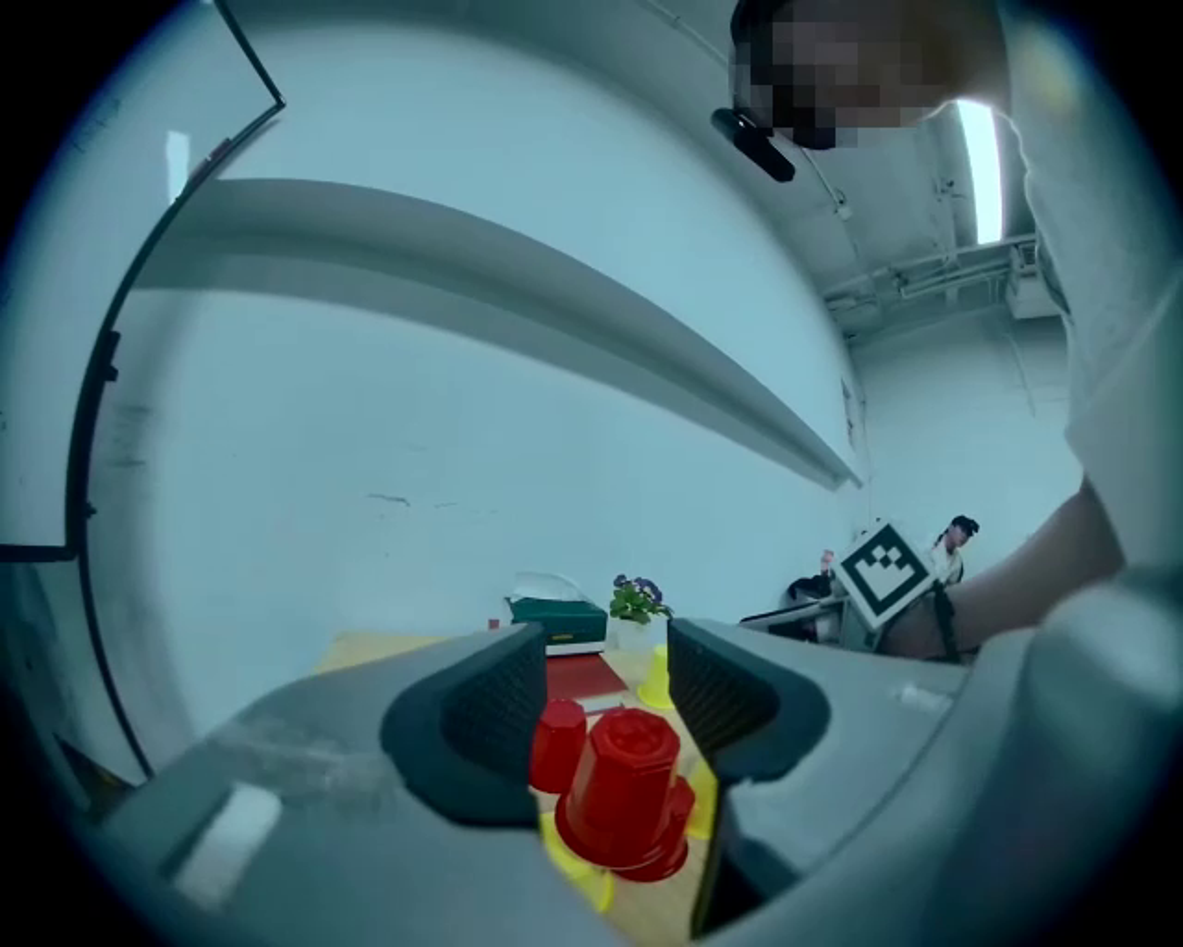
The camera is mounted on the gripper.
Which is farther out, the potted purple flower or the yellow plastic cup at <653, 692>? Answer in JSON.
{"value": "potted purple flower"}
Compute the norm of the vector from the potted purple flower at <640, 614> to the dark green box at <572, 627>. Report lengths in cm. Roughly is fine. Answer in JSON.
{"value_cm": 15}
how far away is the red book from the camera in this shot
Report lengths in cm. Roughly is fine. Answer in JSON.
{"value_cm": 34}
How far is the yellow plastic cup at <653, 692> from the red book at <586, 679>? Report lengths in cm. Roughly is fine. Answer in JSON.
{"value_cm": 10}
